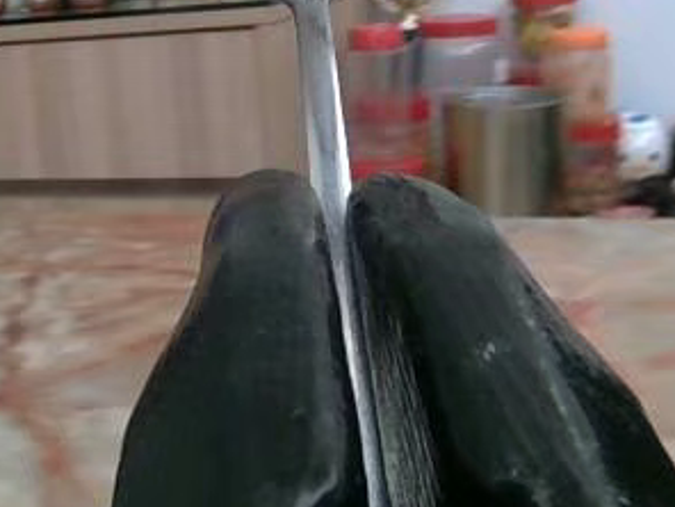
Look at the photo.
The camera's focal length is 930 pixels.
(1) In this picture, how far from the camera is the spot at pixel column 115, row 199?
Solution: 98.7cm
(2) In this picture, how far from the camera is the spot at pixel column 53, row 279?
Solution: 68.3cm
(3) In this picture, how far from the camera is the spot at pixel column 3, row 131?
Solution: 98.3cm
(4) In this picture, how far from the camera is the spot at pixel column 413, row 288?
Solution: 7.4cm
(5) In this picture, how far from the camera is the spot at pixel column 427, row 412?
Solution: 6.7cm
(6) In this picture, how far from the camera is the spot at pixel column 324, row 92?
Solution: 11.3cm
